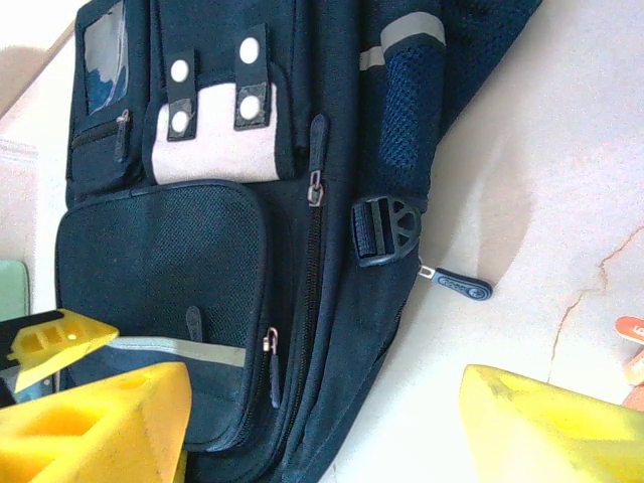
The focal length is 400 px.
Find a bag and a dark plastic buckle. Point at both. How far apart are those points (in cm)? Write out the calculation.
Bag: at (254, 138), depth ≈ 22.8 cm
Dark plastic buckle: at (385, 223), depth ≈ 18.8 cm
Gap in the image plane ≈ 8.6 cm
Depth gap = 22.8 − 18.8 = 4.0 cm
Distance = √(gap in the image plane² + depth gap²) = √(8.6² + 4.0²) = 9.5 cm
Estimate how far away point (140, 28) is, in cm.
29.1
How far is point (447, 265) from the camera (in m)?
0.218
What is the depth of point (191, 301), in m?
0.238
